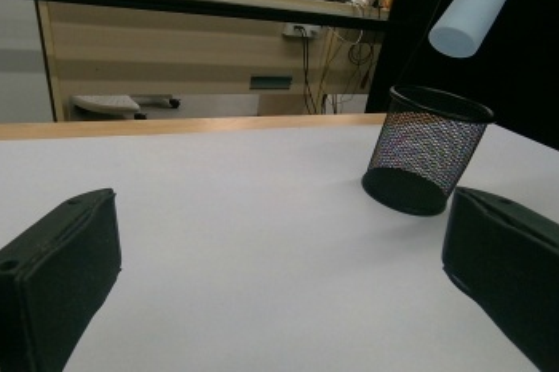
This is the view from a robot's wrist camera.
the cup @ (436, 122) length ... 11.8 centimetres.
distance camera to the cup @ (436, 122) ... 27.7 centimetres.
